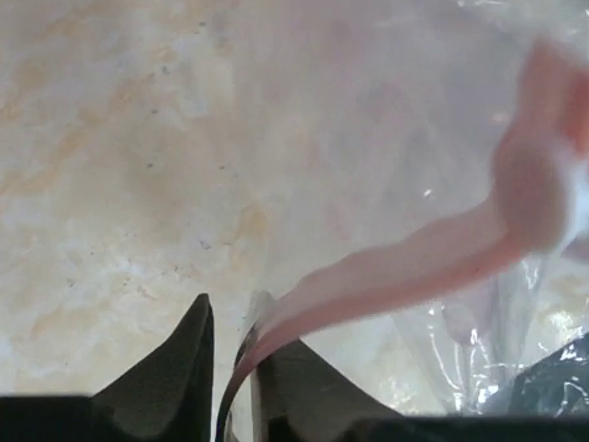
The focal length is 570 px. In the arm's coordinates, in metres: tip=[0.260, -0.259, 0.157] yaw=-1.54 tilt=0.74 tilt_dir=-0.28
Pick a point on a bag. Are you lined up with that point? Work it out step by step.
Bag: at (452, 164)
Spot straight below the gripper: (156, 221)
Gap right in the picture ~ 0.170 m
Gap up in the picture ~ 0.027 m
Picture right, in the arm's axes = (cos(yaw), sin(yaw)) = (cos(-1.54), sin(-1.54)) = (0.031, -1.000)
Picture up, in the arm's axes = (-sin(yaw), cos(yaw)) = (1.000, 0.031)
Move = gap right * picture right + gap up * picture up = 0.170 * (0.031, -1.000) + 0.027 * (1.000, 0.031) = (0.032, -0.169) m
New position = tip + move = (0.260, -0.259) + (0.032, -0.169) = (0.292, -0.428) m
Length of the move = sqrt(0.032**2 + (-0.169)**2) = 0.172 m
Lined up (within 0.02 m)? 0.172 >= 0.02, so no
